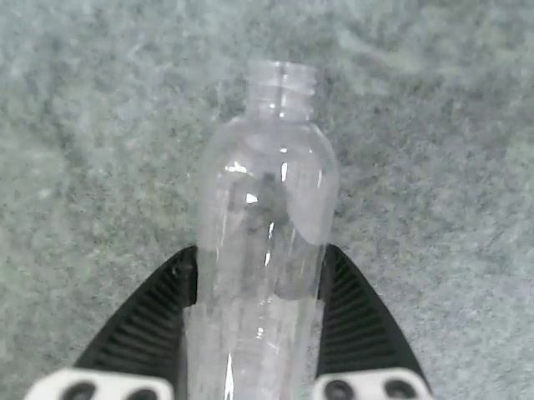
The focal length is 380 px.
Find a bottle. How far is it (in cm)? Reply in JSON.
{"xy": [269, 178], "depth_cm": 12.4}
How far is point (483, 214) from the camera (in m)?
0.145
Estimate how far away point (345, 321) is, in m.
0.100
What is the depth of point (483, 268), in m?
0.154
